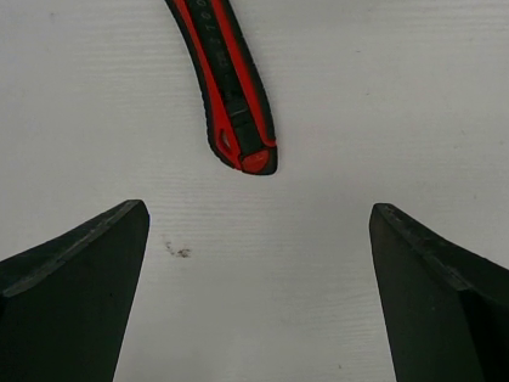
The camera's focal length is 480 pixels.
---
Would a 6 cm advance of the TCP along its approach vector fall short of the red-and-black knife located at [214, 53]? Yes
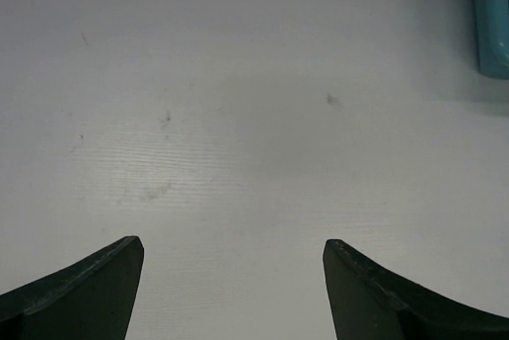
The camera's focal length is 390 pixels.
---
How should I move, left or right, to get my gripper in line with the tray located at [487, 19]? right
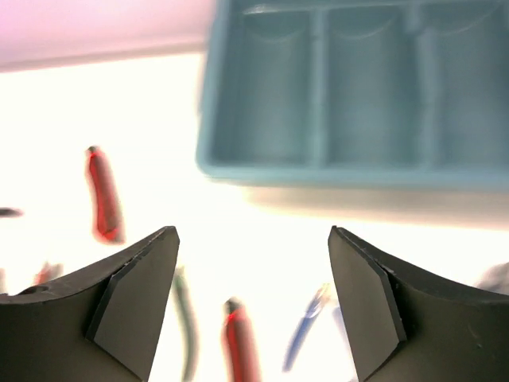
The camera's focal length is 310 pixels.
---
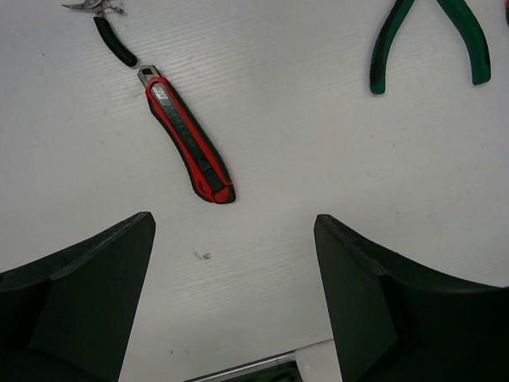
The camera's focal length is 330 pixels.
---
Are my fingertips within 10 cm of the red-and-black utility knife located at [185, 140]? No
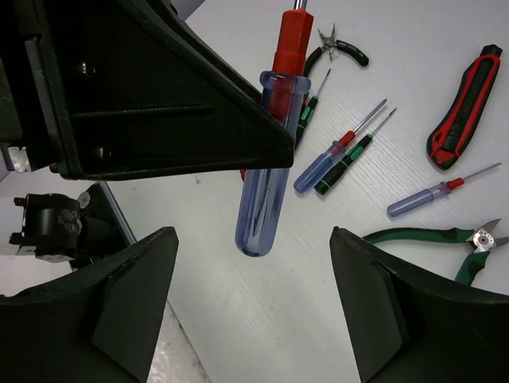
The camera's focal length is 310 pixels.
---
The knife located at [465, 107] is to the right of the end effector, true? Yes
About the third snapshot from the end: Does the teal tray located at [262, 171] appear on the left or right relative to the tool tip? right
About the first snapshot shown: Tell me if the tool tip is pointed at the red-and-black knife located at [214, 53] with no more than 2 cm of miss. No
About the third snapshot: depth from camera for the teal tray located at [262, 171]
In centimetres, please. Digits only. 31.4
